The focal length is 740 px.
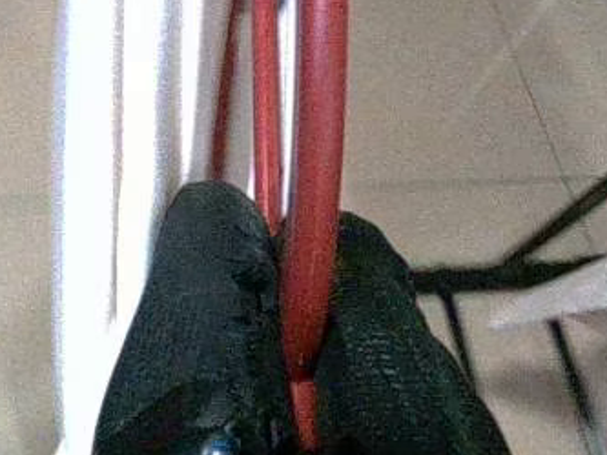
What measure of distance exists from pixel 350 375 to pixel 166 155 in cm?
4.8

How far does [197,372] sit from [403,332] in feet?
0.065

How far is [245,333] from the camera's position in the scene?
6.4 centimetres

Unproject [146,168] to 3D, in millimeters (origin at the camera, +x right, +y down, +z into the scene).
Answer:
(-22, -8, 100)

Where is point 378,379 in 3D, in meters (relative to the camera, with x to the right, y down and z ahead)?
(0.006, 0.013, 0.064)

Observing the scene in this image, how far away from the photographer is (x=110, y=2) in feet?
0.329

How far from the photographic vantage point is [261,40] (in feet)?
0.353

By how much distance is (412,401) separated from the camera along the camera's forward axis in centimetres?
6.3

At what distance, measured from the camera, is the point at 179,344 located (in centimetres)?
6.3

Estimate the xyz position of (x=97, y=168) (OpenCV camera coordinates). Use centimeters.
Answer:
(-2.9, -0.8, 9.9)

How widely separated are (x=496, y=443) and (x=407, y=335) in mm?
11

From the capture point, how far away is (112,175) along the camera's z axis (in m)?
0.099

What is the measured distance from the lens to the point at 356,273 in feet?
0.241

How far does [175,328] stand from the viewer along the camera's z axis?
0.064 meters

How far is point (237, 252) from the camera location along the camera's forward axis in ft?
0.236
